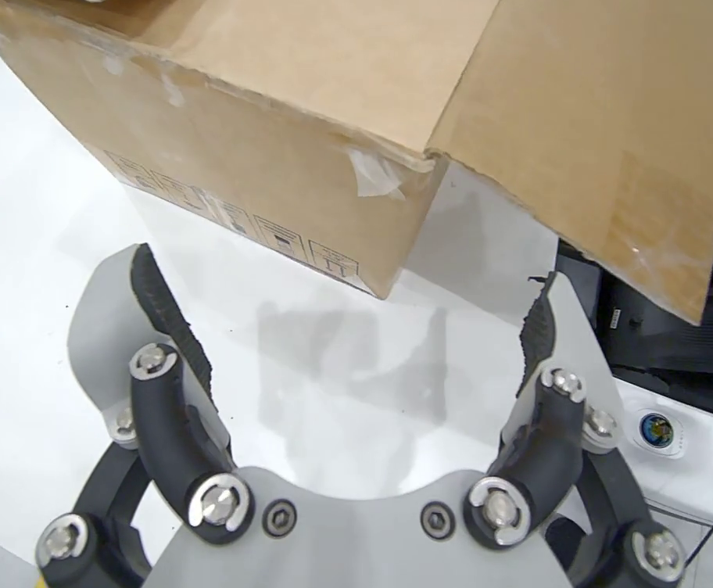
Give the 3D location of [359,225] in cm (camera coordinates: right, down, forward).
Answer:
(0.1, -3.2, 17.4)

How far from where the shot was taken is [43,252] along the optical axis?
27.0 cm

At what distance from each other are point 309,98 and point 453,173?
20.4 cm

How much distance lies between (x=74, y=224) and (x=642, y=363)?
0.874m

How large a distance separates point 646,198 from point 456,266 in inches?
5.85

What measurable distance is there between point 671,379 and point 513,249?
0.632 m

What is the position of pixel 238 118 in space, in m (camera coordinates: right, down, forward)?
(-0.046, -0.068, 0.138)

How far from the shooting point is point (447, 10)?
131 mm

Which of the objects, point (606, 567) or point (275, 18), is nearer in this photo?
point (606, 567)

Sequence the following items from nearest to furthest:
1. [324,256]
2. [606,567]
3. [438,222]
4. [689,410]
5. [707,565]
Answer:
[606,567] < [324,256] < [438,222] < [689,410] < [707,565]

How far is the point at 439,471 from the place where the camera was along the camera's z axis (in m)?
0.231

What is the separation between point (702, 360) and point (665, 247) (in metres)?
0.719

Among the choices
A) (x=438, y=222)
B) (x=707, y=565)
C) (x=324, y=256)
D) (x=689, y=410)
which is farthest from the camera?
(x=707, y=565)

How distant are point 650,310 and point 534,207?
78.6 centimetres

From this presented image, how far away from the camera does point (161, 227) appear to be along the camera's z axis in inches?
10.92

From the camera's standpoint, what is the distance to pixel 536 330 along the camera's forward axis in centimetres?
11.4

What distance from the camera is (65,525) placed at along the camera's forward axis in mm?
68

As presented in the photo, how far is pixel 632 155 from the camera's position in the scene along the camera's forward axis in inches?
5.10

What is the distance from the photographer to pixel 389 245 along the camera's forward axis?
181 mm

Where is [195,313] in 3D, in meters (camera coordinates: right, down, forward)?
(-0.112, 0.014, 0.259)

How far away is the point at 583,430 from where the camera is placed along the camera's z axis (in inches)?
3.21

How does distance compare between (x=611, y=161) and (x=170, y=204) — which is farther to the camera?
(x=170, y=204)

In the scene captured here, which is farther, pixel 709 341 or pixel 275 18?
pixel 709 341
